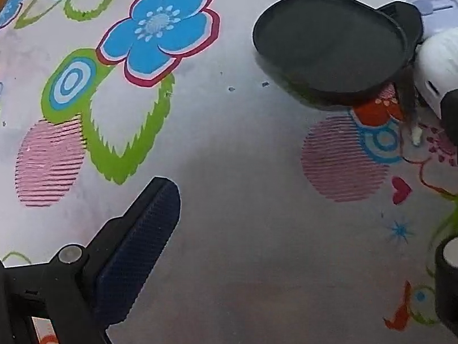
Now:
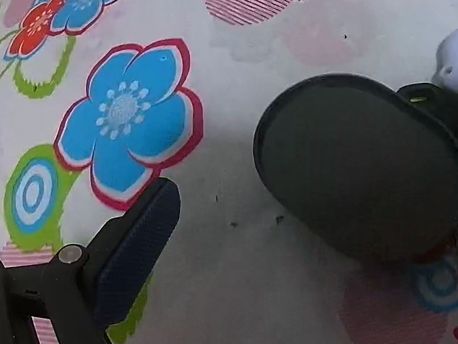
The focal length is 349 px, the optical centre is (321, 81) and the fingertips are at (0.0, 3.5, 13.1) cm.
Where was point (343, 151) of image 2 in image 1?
[314, 33]
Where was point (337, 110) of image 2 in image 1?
[314, 11]
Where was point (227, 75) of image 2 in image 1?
[239, 1]
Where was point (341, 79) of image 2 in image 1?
out of view
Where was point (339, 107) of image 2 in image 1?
[316, 7]
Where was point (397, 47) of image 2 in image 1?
out of view
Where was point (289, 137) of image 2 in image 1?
[278, 25]
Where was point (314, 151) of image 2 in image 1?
[294, 32]
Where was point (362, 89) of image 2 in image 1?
out of view
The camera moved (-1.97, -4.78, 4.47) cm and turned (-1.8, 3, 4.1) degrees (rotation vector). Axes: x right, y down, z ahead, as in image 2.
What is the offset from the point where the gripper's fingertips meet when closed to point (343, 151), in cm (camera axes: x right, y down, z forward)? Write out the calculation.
Same point in image 1: (314, 33)
Lens distortion: small
Corrected for the turn = (314, 33) rotated by (1.8, -3, -4.1) degrees = (292, 23)
Shift in y = 23 − 151 = -128 px
Pixels from centre = 23 − 81 = -58 px
Depth = (focal length × move down − pixels from centre × move ahead) ÷ shift = (349 × (-4.78) − (-58) × 4.47) ÷ (-128) = (-1668.22 − (-259.26)) ÷ (-128) = -1408.96 ÷ (-128) = 11.0 cm
Right of the camera = (x − centre x) × depth ÷ focal length = (343 − 321) × 11.0 ÷ 349 = 0.7 cm
Down from the camera = (y − centre y) × depth ÷ focal length = (151 − 81) × 11.0 ÷ 349 = 2.2 cm
Offset = (right, down, depth) − fingertips = (0.7, 2.2, 11.0) − (0.0, 3.5, 13.1) = (0.7, -1.3, -2.1) cm
Would the fingertips close on that exact spot? maybe
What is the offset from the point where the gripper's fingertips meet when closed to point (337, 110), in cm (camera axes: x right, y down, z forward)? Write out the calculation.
Same point in image 1: (314, 11)
Lens distortion: small
Corrected for the turn = (314, 11) rotated by (1.8, -3, -4.1) degrees = (290, 1)
Shift in y = 1 − 110 = -109 px
Pixels from centre = 1 − 81 = -80 px
Depth = (focal length × move down − pixels from centre × move ahead) ÷ shift = (349 × (-4.78) − (-80) × 4.47) ÷ (-109) = (-1668.22 − (-357.6)) ÷ (-109) = -1310.62 ÷ (-109) = 12.0 cm
Right of the camera = (x − centre x) × depth ÷ focal length = (337 − 321) × 12.0 ÷ 349 = 0.6 cm
Down from the camera = (y − centre y) × depth ÷ focal length = (110 − 81) × 12.0 ÷ 349 = 1.0 cm
Offset = (right, down, depth) − fingertips = (0.6, 1.0, 12.0) − (0.0, 3.5, 13.1) = (0.6, -2.5, -1.1) cm
Would the fingertips close on that exact spot? no
